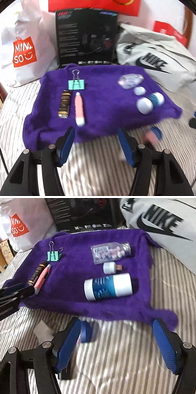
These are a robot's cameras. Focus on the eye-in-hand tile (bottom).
the blue-and-white bottle at pixel [108, 286] - width (inches): 1.4
the blue-and-white bottle at pixel [108, 286] max extent (inches): 3.0
the blue-and-white bottle at pixel [108, 286] z-depth (inches): 7.7
